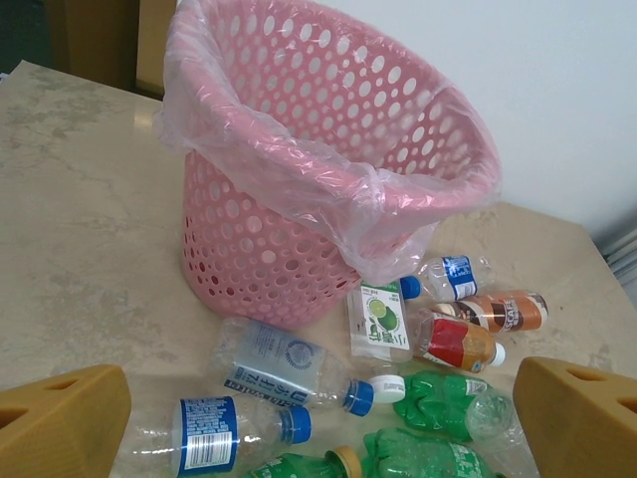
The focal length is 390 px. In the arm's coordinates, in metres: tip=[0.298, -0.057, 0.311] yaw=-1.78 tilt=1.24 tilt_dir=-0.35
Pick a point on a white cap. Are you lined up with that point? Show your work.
White cap: at (388, 385)
Where the gripper would land if it went straight down: below the picture
Error right in the picture: about 0.182 m
Error up in the picture: about 0.121 m
Picture right, in the arm's axes = (cos(yaw), sin(yaw)) = (cos(-1.78), sin(-1.78)) = (-0.208, -0.978)
Picture up, in the arm's axes = (-sin(yaw), cos(yaw)) = (0.978, -0.208)
Move = error right * picture right + error up * picture up = 0.182 * (-0.208, -0.978) + 0.121 * (0.978, -0.208) = (0.080, -0.203) m
New position = tip + move = (0.298, -0.057) + (0.080, -0.203) = (0.378, -0.260) m
Distance to move = sqrt(0.080^2 + (-0.203)^2) = 0.218 m
Lined up (within 0.02 m)? 0.218 >= 0.02, so no
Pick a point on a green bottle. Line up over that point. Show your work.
Green bottle: at (341, 463)
Where the gripper would land if it went straight down: below the picture
Error right in the picture: about 0.125 m
Error up in the picture: about 0.045 m
Picture right, in the arm's axes = (cos(yaw), sin(yaw)) = (cos(-1.78), sin(-1.78)) = (-0.208, -0.978)
Picture up, in the arm's axes = (-sin(yaw), cos(yaw)) = (0.978, -0.208)
Move = error right * picture right + error up * picture up = 0.125 * (-0.208, -0.978) + 0.045 * (0.978, -0.208) = (0.018, -0.132) m
New position = tip + move = (0.298, -0.057) + (0.018, -0.132) = (0.316, -0.189) m
Distance to move = sqrt(0.018^2 + (-0.132)^2) = 0.133 m
Lined up to begin with (within 0.02 m)? 0.133 >= 0.02, so no
